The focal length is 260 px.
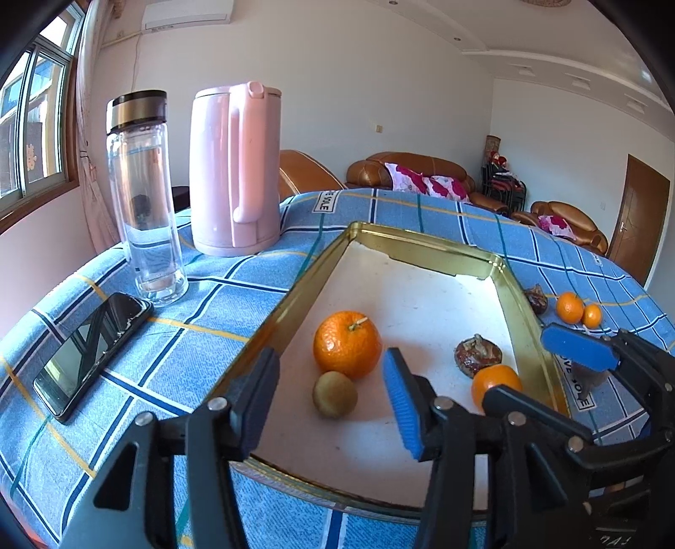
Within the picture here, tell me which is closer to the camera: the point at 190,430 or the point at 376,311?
the point at 190,430

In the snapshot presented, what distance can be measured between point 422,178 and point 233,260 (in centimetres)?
255.9

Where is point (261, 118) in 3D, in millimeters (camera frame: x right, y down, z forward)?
(-67, -167, 206)

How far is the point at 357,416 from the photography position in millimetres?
144

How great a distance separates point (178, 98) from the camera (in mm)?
1431

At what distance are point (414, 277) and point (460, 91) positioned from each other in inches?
161.24

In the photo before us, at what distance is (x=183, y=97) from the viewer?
1449mm

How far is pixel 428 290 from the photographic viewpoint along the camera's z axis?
271 millimetres

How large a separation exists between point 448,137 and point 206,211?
12.428 feet

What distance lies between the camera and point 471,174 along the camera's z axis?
3.42 m

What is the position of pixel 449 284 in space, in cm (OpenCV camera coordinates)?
(14.3, -0.5, 28.6)

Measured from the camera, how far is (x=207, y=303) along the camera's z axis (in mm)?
234

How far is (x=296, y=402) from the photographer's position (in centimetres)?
14.9

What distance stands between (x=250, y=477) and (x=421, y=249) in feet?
0.95

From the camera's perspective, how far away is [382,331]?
0.21 m

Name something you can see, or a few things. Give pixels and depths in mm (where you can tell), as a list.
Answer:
- glass bottle (144, 199)
- brown husked fruit (478, 356): 162 mm
- pink kettle (234, 169)
- gold-rimmed tray (270, 321): 151 mm
- phone (93, 351)
- smaller orange (494, 381): 128 mm

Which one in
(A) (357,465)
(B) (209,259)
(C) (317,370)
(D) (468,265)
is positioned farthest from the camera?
(B) (209,259)

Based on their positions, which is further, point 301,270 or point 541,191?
point 541,191
